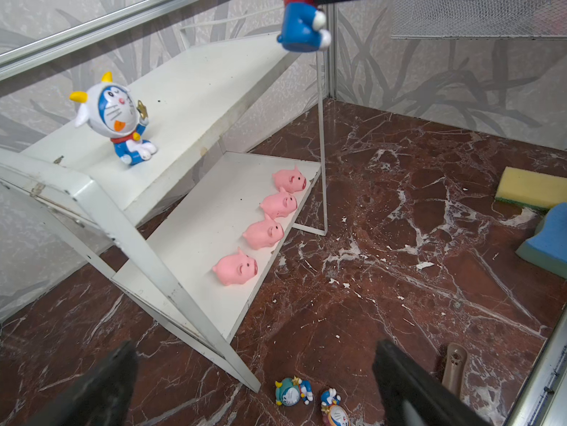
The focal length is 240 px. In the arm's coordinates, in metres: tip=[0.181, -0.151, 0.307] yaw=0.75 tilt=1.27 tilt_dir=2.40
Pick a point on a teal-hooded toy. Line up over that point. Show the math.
Teal-hooded toy: pixel (291, 392)
Going straight down, the gripper lands: below the picture
Error right in the picture: about -0.016 m
Error up in the picture: about 0.043 m
Picture right, in the arm's axes = (cos(yaw), sin(yaw)) = (cos(0.75), sin(0.75)) = (0.732, 0.682)
Picture up, in the arm's axes = (-sin(yaw), cos(yaw)) = (-0.682, 0.732)
Move = error right * picture right + error up * picture up = -0.016 * (0.732, 0.682) + 0.043 * (-0.682, 0.732) = (-0.041, 0.021) m
New position = tip + move = (0.181, -0.151) + (-0.041, 0.021) = (0.140, -0.130) m
Length of the move = sqrt((-0.041)^2 + 0.021^2) = 0.046 m
Lined up before moving (within 0.02 m)? 0.046 >= 0.02, so no
